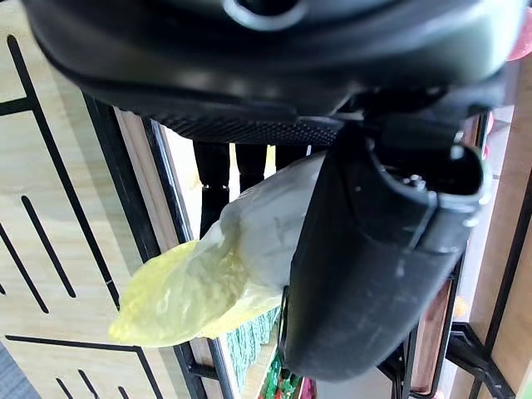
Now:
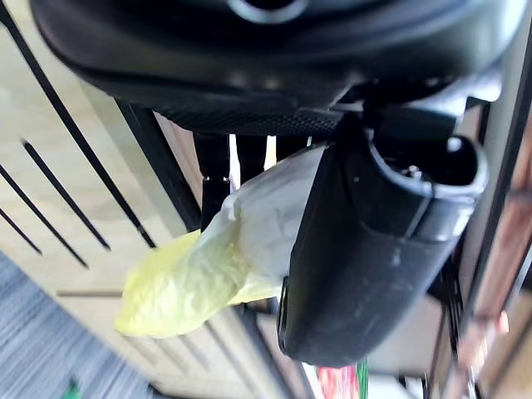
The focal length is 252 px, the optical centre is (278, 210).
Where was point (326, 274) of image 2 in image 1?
on the gripper
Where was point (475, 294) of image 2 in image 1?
[415, 357]
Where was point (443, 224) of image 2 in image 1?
on the gripper
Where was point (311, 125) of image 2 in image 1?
on the gripper
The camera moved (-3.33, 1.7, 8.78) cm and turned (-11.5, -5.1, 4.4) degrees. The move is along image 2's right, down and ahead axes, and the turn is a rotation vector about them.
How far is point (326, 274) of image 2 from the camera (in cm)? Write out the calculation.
In image 1: it moves with the camera, so can't triangulate
Estimated depth ≈ 6.9 cm
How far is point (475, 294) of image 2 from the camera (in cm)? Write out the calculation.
In image 1: (415, 357)
Lens distortion: small
With the camera's turn undone = (415, 357) rotated by (11.5, 5.1, -4.4) degrees = (441, 290)
Shift in x = 441 - 475 = -34 px
Pixels from centre = 441 - 278 = 163 px
Depth = (focal length * move right - pixels from centre * move ahead) / shift = (252 * (-3.33) - 163 * 8.78) / (-34) = (-839.16 - 1431.14) / (-34) = -2270.3 / (-34) = 66.8 cm
